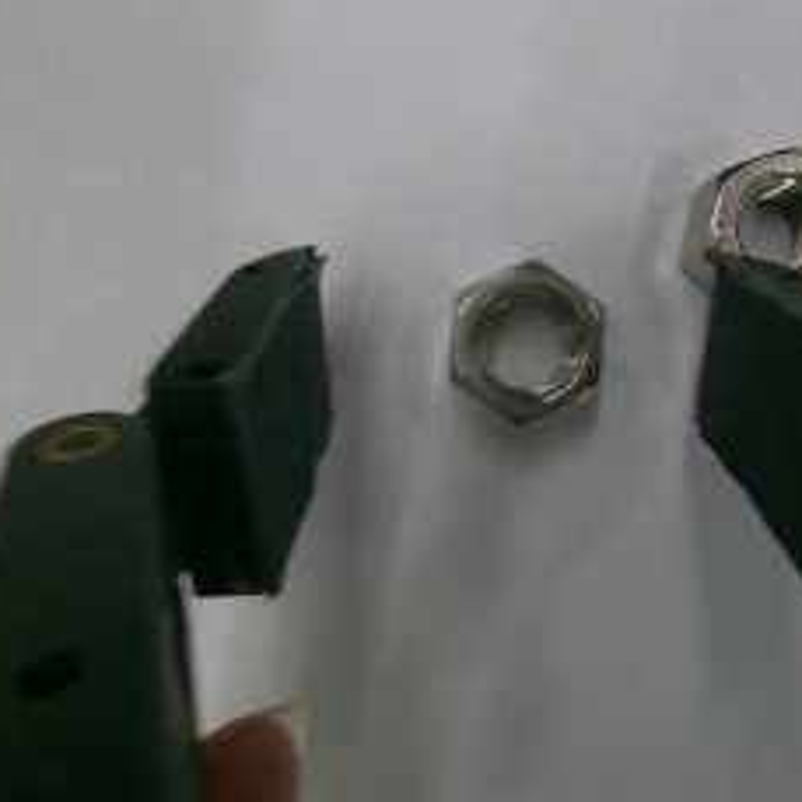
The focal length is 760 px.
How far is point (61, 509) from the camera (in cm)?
6.3
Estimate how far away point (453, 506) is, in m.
0.12
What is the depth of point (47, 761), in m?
0.04
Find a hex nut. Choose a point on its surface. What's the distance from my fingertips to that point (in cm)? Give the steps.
Where the fingertips would meet: at (506, 349), depth ≈ 10.8 cm
Hex nut: at (527, 285), depth ≈ 10.5 cm
Forward = object depth − fingertip depth = 10.5 − 10.8 = -0.3 cm
Right of the fingertips ≈ 0.3 cm
Down from the fingertips ≈ -0.9 cm
Total distance = √(forward² + right² + down²) = √((-0.3)² + 0.3² + (-0.9)²) = 1.0 cm
